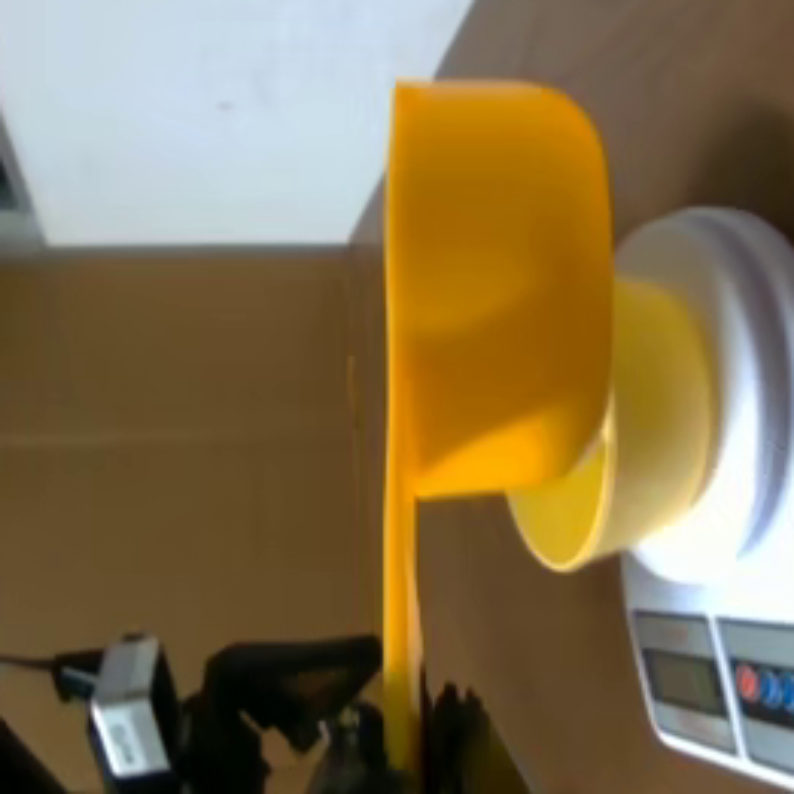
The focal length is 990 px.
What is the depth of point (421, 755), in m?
0.087
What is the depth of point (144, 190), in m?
0.995
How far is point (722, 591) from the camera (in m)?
0.376
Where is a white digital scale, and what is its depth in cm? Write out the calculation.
Pixel: (749, 594)
Edge pixels: (687, 210), (783, 786)
Span in pixels = √((783 - 687)² + (786 - 210)²) = 584 px
Actual span ≈ 21.5 cm
Depth = focal length · actual span / span in pixels = 990 · 21.5 / 584 = 36.4 cm
